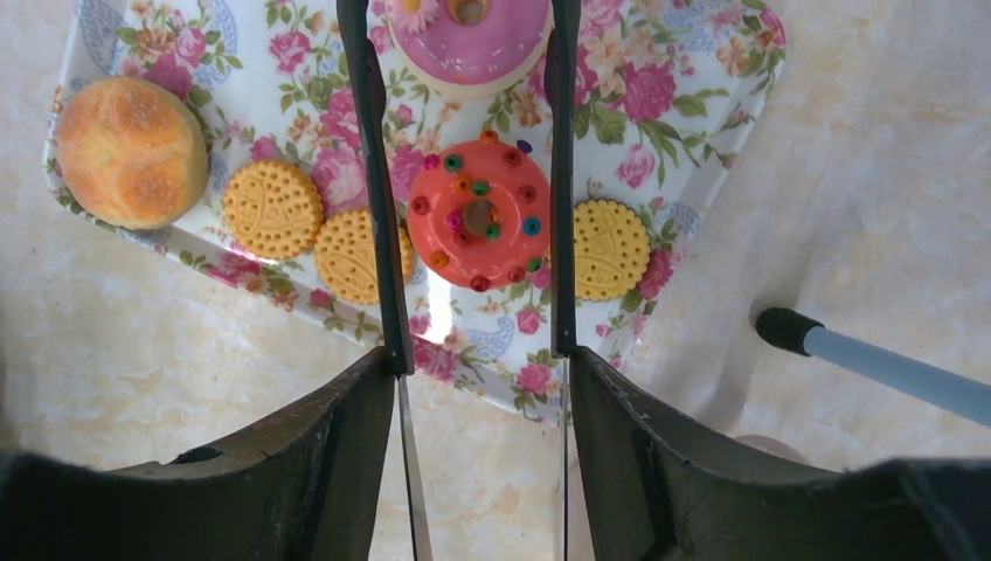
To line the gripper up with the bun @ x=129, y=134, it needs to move 151 millimeters to the left.
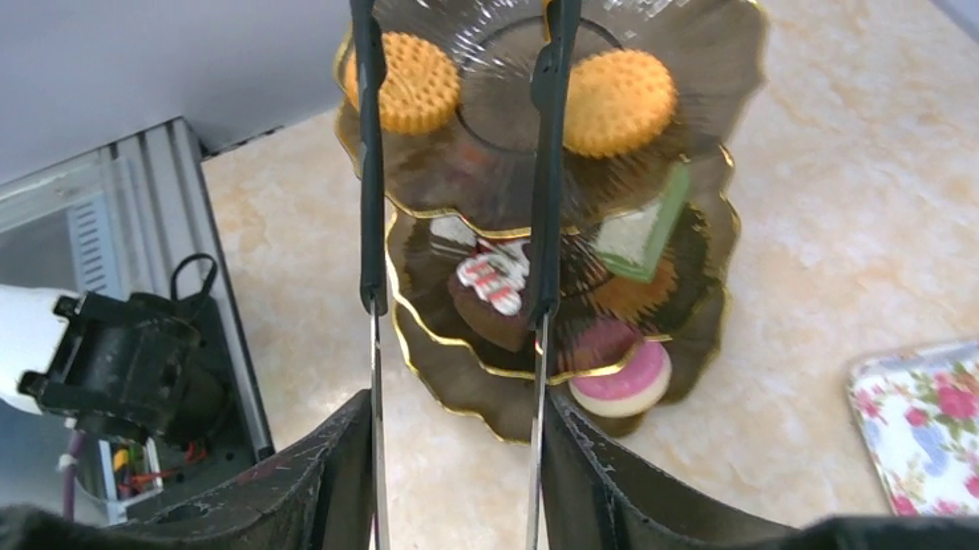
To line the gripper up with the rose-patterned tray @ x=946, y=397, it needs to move 336 millimeters to the right.
